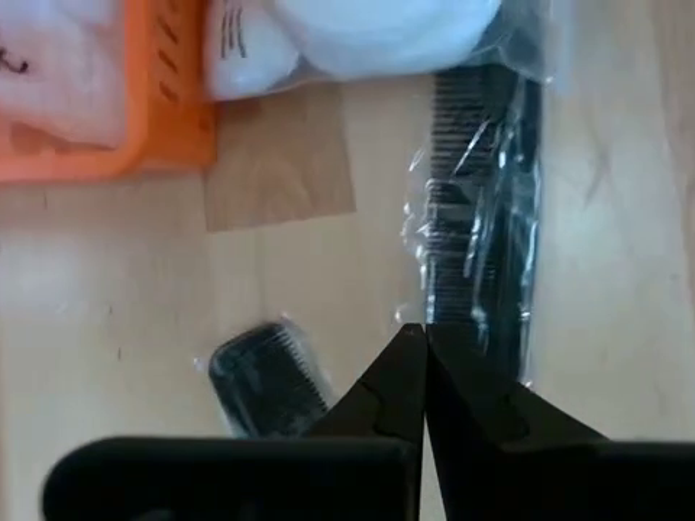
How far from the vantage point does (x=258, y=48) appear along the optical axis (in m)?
0.120

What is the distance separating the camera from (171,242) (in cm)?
14.7

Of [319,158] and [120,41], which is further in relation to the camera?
[319,158]

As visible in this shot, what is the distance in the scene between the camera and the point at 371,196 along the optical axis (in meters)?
0.136

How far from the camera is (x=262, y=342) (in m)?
0.141

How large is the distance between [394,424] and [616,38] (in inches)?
4.84

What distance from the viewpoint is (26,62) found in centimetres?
10.3

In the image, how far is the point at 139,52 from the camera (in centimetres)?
8.8

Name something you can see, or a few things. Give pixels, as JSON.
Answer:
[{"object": "clear wrapper", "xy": [479, 248]}]

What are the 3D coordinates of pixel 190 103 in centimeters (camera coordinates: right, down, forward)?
(-3.9, -3.9, 11.9)

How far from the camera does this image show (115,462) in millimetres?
36

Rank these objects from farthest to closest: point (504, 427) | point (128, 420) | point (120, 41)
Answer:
1. point (128, 420)
2. point (120, 41)
3. point (504, 427)

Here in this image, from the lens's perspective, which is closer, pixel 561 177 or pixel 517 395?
pixel 517 395

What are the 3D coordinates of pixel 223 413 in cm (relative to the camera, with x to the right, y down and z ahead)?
(-3.7, 4.6, 14.3)

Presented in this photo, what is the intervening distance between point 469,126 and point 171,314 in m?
0.104

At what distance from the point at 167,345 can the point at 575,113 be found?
0.448 feet

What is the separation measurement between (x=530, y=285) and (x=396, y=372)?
0.066 m

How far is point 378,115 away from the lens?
0.135 meters
